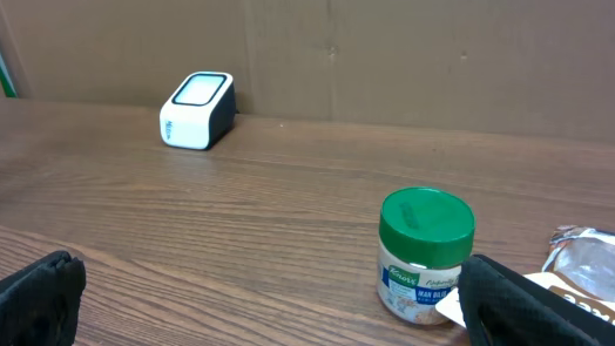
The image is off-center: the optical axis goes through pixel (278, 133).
<question>Estimate the camera-relative 3D coordinates of the jar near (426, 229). Units: mm. Axes: x right, y down, z forward.</question>
<answer>102, 66, 261</answer>
<question>What are the camera-frame x, y, z coordinates of the white barcode scanner, in mm? The axes are x right, y down, z forward.</question>
<answer>-122, -26, 568</answer>
